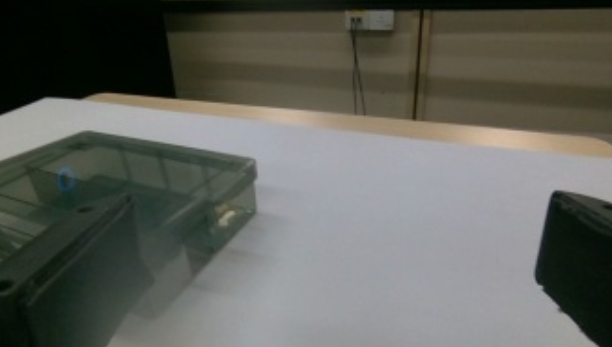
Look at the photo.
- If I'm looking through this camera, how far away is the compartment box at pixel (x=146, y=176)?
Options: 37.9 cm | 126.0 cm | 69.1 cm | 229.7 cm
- 37.9 cm
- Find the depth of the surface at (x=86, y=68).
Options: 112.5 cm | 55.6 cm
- 112.5 cm
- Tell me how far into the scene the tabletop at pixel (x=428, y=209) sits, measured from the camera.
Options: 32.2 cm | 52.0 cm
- 32.2 cm
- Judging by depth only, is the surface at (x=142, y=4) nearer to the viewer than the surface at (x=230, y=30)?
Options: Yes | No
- Yes
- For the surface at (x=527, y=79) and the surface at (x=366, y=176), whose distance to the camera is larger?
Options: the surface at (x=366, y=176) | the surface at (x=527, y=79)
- the surface at (x=527, y=79)
